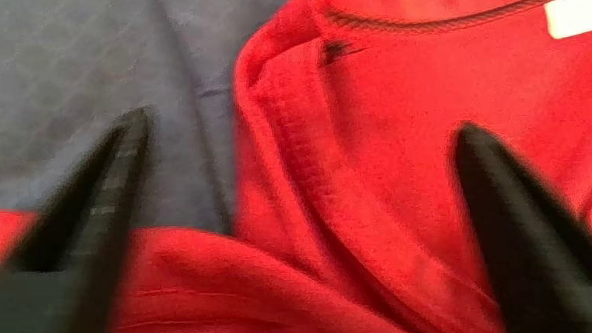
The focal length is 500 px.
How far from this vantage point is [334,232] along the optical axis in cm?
11.9

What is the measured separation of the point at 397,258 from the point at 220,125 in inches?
2.10

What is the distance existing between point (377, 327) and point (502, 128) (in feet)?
0.212

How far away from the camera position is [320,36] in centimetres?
11.7

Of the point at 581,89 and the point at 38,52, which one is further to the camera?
the point at 581,89

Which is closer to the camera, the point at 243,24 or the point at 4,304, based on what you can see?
the point at 4,304

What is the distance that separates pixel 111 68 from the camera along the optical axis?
0.382ft

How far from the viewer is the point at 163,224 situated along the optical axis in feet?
0.397

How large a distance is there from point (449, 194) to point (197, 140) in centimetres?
6.8

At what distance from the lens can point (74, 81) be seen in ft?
0.374

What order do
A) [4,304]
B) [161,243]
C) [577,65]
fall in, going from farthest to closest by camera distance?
[577,65] → [161,243] → [4,304]

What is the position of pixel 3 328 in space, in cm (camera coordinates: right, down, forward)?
(-3.9, 2.1, 6.4)

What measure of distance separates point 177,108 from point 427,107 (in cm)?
6.4

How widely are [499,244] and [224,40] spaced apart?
77mm

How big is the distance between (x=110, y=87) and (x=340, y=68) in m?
0.056

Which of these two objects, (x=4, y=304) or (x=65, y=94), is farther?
(x=65, y=94)

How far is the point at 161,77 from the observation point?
12.0cm

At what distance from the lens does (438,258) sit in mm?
133

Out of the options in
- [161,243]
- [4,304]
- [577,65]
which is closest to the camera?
[4,304]

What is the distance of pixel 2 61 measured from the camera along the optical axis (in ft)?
0.358

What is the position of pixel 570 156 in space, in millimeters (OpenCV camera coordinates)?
(76, -3, 145)

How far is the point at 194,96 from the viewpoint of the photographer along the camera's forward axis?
0.122m

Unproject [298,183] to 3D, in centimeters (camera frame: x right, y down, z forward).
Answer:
(0.0, 0.4, 11.8)
